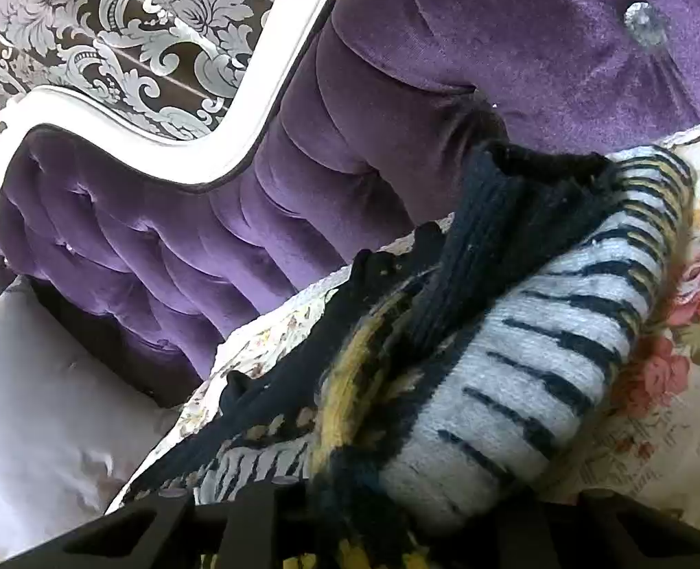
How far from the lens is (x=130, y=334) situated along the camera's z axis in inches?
26.38

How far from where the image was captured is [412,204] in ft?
0.930

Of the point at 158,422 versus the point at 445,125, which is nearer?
the point at 445,125

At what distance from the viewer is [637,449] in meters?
0.096

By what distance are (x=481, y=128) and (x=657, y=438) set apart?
0.169m

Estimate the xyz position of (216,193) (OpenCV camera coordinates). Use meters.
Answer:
(-0.127, -0.088, 0.468)

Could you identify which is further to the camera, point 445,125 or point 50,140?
point 50,140

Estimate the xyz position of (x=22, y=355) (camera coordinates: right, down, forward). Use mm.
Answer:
(-447, 83, 581)

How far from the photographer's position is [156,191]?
540mm

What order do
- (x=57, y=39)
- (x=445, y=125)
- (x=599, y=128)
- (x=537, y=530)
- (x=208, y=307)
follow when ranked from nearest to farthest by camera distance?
(x=537, y=530) < (x=599, y=128) < (x=445, y=125) < (x=57, y=39) < (x=208, y=307)

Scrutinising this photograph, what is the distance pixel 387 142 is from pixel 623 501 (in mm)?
221

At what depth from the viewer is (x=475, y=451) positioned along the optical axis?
0.079 metres

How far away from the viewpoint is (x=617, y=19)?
0.146 m

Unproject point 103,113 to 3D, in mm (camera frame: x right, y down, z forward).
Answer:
(-295, -208, 531)

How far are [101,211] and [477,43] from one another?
1.756ft

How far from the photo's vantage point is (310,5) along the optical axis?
10.29 inches

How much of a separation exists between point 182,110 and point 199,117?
0.019m

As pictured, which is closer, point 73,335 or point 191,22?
point 191,22

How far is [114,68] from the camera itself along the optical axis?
0.426 m

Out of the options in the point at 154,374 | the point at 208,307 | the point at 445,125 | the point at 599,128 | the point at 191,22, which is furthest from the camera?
the point at 154,374

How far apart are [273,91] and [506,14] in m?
0.202

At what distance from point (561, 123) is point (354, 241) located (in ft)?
0.612

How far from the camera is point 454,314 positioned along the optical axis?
9.9 centimetres
